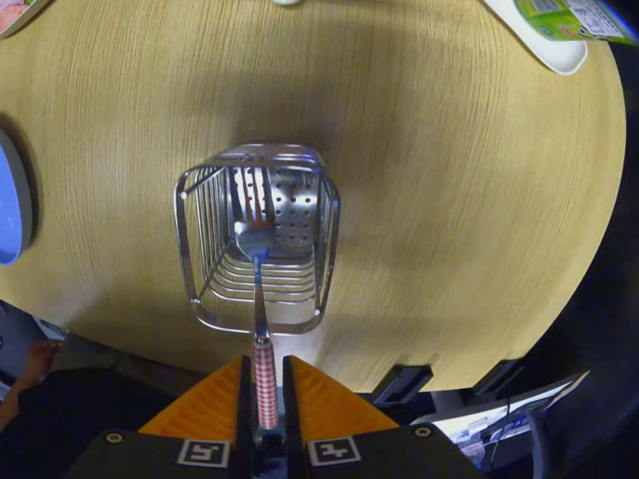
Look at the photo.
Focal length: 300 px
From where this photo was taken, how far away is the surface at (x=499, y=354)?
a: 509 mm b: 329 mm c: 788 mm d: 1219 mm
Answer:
b
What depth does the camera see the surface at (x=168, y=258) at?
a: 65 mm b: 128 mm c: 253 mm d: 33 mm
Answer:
c
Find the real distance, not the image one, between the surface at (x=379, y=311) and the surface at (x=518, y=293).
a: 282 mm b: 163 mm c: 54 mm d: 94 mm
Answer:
b
